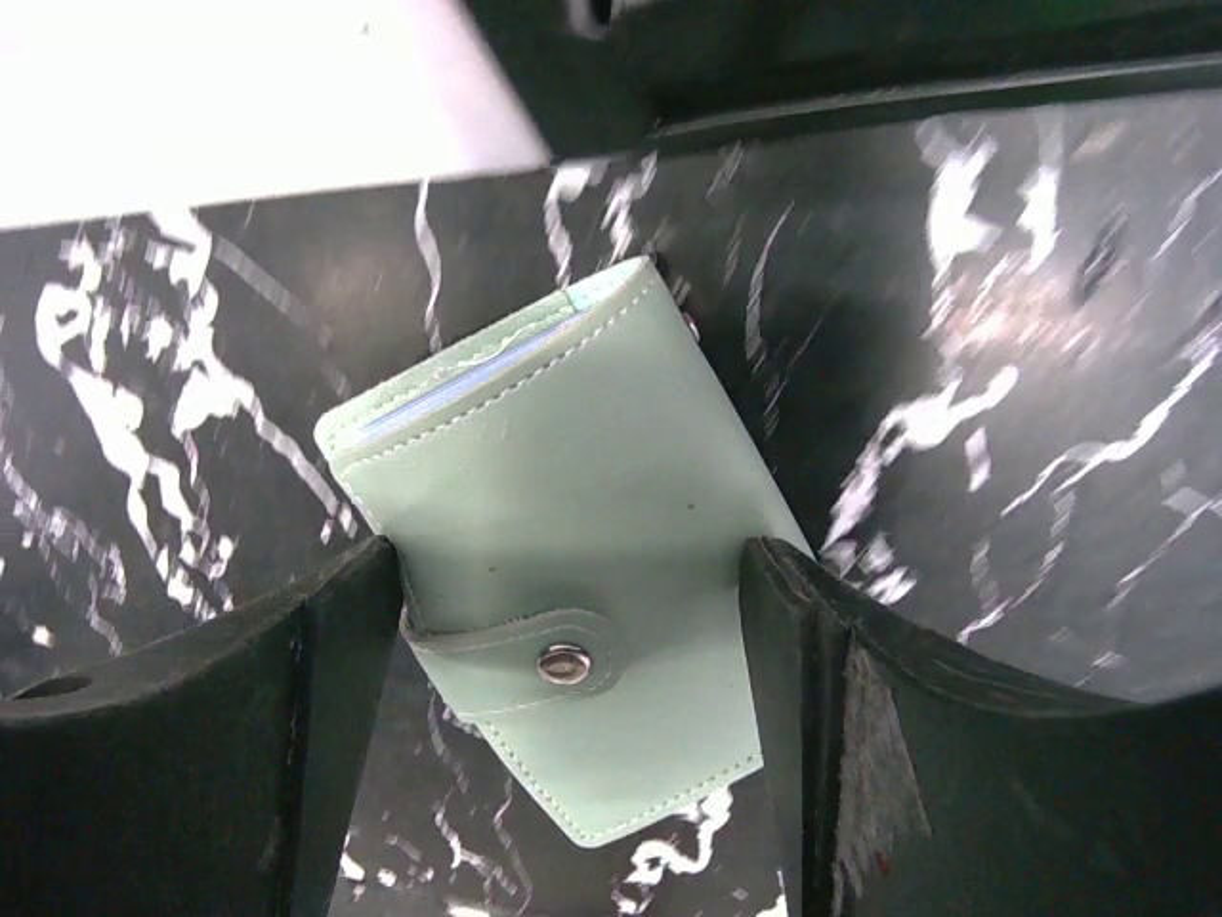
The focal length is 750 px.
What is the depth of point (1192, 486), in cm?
13.4
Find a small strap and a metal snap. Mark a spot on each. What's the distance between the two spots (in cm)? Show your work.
Small strap: pixel (485, 669), depth ≈ 14.4 cm
Metal snap: pixel (566, 663), depth ≈ 14.2 cm
Difference in the image plane ≈ 1.6 cm
Depth difference = 14.4 - 14.2 = 0.2 cm
Straight-line distance = √(difference in the image plane² + depth difference²) = √(1.6² + 0.2²) = 1.6 cm
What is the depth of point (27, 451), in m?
0.204
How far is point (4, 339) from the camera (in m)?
0.186
